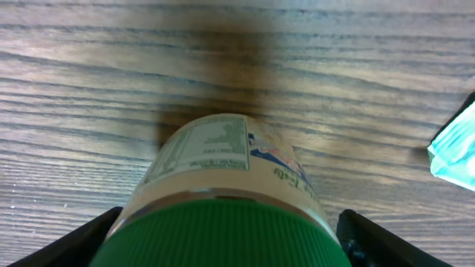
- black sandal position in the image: not in this picture
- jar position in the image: (215,160)
